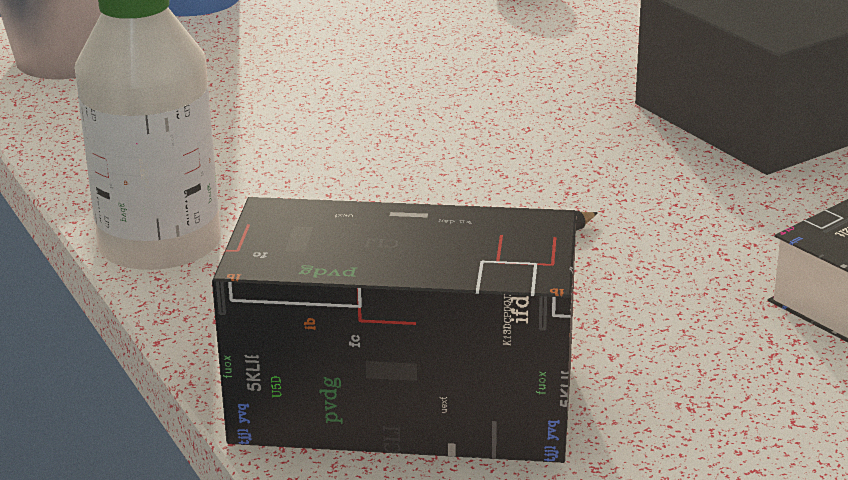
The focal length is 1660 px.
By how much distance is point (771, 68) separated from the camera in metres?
0.789

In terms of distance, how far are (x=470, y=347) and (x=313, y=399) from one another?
64 millimetres

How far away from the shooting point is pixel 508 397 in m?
0.604

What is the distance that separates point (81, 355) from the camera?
2091 mm

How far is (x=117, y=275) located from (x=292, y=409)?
0.518 feet

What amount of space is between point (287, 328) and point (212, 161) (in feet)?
0.546

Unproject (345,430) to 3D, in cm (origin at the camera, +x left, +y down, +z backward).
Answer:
(2.9, 7.1, -61.9)

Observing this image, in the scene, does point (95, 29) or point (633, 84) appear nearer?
point (95, 29)

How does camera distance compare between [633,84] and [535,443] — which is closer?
[535,443]

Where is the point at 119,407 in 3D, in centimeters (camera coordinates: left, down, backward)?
(36.6, 20.1, -199.1)

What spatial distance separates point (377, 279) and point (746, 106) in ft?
0.959

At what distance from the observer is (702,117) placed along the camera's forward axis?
842mm

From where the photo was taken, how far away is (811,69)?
2.622ft

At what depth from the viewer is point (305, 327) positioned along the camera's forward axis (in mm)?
599

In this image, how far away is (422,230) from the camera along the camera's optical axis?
62.1 centimetres

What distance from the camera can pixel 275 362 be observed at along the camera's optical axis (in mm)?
608

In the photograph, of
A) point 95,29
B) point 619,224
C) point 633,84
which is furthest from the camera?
point 633,84

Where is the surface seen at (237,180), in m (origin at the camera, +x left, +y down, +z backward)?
(0.092, -0.029, -0.818)

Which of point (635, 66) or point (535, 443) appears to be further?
point (635, 66)

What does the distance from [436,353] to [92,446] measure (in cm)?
139.7

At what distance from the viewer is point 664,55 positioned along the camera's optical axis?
854mm

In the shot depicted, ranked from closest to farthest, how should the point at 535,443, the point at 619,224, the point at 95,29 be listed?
the point at 535,443 → the point at 95,29 → the point at 619,224

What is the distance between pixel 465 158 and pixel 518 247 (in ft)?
0.755
